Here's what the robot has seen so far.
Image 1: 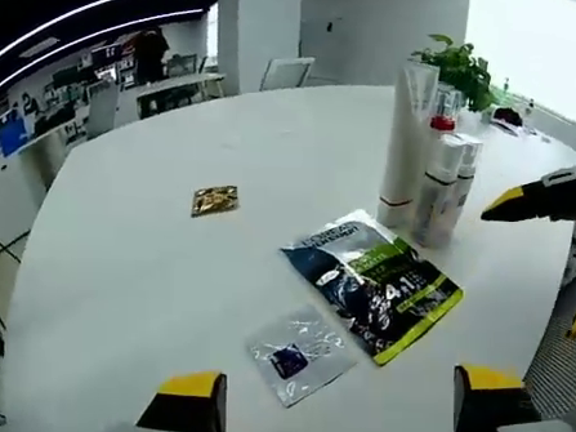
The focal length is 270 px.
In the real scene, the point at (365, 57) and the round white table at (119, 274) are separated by 126.8 in, point to point.
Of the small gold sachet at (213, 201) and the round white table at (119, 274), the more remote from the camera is the small gold sachet.
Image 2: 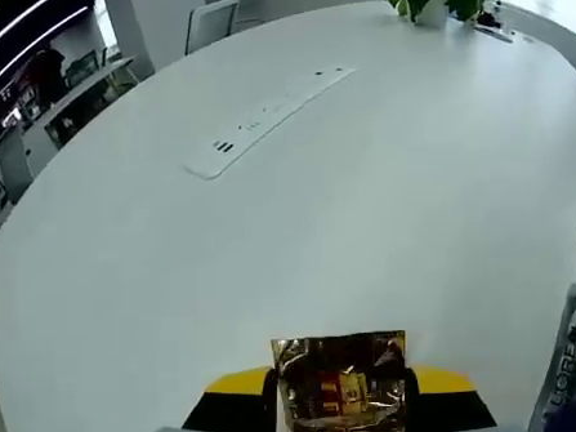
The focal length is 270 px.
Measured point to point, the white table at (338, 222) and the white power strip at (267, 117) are 7.1 in apart.
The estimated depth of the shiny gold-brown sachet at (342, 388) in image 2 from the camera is 3.9 in.
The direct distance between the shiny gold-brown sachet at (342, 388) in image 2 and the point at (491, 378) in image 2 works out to 3.7 in.
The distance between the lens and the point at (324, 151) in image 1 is 19.7 in.
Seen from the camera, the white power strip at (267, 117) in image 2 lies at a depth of 12.2 in.
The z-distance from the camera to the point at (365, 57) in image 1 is 104.7 in.
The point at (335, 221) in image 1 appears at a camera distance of 12.5 in.
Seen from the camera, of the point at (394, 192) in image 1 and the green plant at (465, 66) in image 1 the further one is the green plant at (465, 66) in image 1.
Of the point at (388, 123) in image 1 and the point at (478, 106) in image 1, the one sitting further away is the point at (478, 106) in image 1.
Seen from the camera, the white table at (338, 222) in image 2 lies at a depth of 7.6 in.
